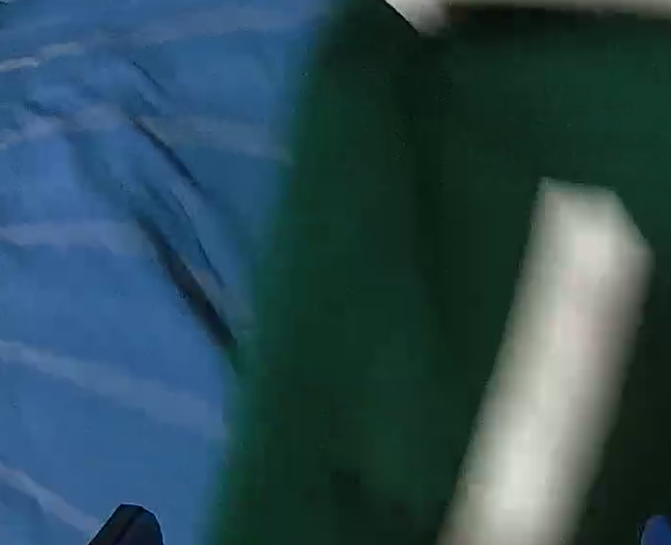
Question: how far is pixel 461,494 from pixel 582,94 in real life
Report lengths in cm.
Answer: 12.1 cm

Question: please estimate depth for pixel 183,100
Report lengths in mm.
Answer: 246 mm

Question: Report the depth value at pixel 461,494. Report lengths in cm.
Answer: 14.4 cm

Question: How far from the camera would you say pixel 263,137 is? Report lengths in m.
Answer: 0.219 m

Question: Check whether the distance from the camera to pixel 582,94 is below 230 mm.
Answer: yes

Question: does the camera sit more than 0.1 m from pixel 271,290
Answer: yes

